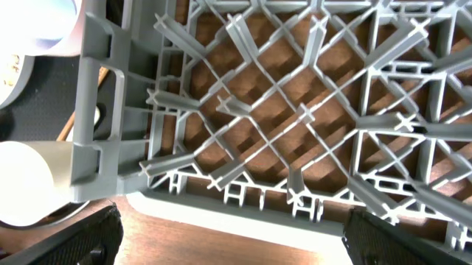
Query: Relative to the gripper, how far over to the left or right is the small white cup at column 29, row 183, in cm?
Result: left 17.8 centimetres
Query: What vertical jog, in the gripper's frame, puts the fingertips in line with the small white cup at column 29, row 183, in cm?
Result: down 5.5 centimetres
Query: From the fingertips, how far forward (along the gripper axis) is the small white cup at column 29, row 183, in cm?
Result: ~9.6 centimetres
